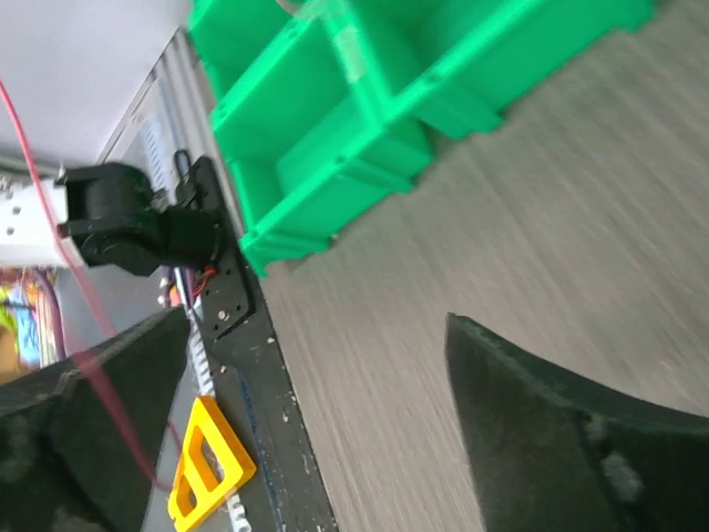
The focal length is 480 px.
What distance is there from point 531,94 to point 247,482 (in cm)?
38.5

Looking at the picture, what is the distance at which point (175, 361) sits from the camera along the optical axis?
0.138m

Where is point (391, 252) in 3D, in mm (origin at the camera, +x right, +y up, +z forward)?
(26, 10, 355)

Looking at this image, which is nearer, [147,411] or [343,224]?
[147,411]

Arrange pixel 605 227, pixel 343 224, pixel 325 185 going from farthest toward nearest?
pixel 343 224 > pixel 325 185 > pixel 605 227

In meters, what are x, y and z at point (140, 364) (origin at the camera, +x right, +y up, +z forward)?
(-0.051, -0.023, 0.111)

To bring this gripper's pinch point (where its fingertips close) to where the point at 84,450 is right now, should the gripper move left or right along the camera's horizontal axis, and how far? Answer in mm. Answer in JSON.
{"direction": "left", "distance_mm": 37}

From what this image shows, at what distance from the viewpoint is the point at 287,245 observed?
0.385 metres

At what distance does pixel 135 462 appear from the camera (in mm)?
109

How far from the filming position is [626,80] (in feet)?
0.880

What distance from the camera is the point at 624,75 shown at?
0.882 feet

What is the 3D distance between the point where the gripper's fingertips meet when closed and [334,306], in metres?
0.237

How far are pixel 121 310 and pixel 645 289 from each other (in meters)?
0.592

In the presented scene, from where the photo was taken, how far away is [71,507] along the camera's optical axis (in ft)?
0.264

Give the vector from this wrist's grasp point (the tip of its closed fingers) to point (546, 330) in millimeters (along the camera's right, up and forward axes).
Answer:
(122, -20, 132)

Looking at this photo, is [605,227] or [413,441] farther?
[413,441]

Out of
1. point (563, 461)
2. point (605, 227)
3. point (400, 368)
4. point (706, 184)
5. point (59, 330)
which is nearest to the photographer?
point (563, 461)

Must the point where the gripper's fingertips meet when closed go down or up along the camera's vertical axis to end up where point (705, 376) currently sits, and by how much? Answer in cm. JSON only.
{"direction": "down", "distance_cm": 3.5}

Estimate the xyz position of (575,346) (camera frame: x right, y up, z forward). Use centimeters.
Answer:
(12.1, -4.4, 27.1)

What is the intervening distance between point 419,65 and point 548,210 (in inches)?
5.67

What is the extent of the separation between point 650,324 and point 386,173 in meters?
0.177

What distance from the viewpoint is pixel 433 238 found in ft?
1.095

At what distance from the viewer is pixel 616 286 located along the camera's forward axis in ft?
0.856

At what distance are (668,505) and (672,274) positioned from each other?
0.727ft

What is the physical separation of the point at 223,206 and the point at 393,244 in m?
0.222

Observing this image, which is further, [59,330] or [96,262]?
[59,330]

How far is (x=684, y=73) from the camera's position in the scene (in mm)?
252
